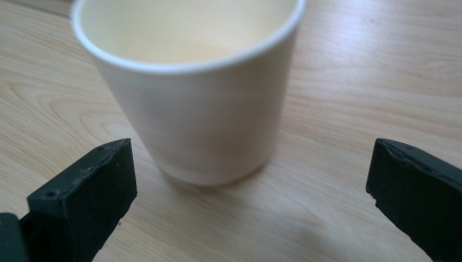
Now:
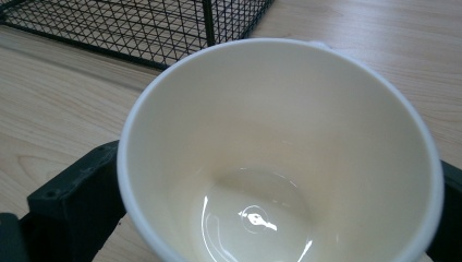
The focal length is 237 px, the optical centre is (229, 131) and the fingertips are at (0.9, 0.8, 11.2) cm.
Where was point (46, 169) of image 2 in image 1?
[36, 93]
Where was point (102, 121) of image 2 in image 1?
[87, 57]
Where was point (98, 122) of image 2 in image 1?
[83, 58]
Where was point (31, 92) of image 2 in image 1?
[19, 33]
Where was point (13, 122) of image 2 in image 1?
[4, 58]
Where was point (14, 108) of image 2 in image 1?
[4, 46]
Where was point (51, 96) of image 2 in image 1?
[39, 37]
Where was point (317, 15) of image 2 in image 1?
out of view
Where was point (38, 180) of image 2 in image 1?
[29, 101]
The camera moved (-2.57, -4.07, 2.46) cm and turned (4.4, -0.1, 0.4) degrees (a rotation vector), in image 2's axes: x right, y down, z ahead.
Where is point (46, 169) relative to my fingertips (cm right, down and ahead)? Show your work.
In image 1: (36, 93)
Lens distortion: small
With the camera's turn undone = (36, 93) rotated by (-4.4, 0.1, -0.4) degrees = (38, 113)
Parallax in y = 113 − 169 = -56 px
Pixels from centre = 113 − 131 = -18 px
Depth = (focal length × move down − pixels from centre × move ahead) / parallax = (237 × (-4.07) − (-18) × 2.46) / (-56) = (-964.59 − (-44.28)) / (-56) = -920.31 / (-56) = 16.4 cm
Right of the camera ≈ -12.8 cm
Down from the camera ≈ 2.7 cm
From the fingertips = (right, down, depth) − fingertips = (-12.8, 2.7, 16.4) − (0.9, 0.8, 11.2) = (-13.7, 1.9, 5.2) cm
Would closing now pinch that exact spot? no
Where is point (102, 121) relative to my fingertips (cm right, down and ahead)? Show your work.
In image 1: (87, 57)
Lens distortion: small
With the camera's turn undone = (87, 57) rotated by (-4.4, 0.1, -0.4) degrees = (90, 78)
Parallax in y = 78 − 121 = -43 px
Pixels from centre = 78 − 131 = -53 px
Depth = (focal length × move down − pixels from centre × move ahead) / parallax = (237 × (-4.07) − (-53) × 2.46) / (-43) = (-964.59 − (-130.38)) / (-43) = -834.21 / (-43) = 19.4 cm
Right of the camera = (x − centre x) × depth / focal length = (102 − 229) × 19.4 / 237 = -10.4 cm
Down from the camera = (y − centre y) × depth / focal length = (121 − 131) × 19.4 / 237 = -0.8 cm
From the fingertips = (right, down, depth) − fingertips = (-10.4, -0.8, 19.4) − (0.9, 0.8, 11.2) = (-11.3, -1.6, 8.2) cm
Would closing now pinch that exact spot? no
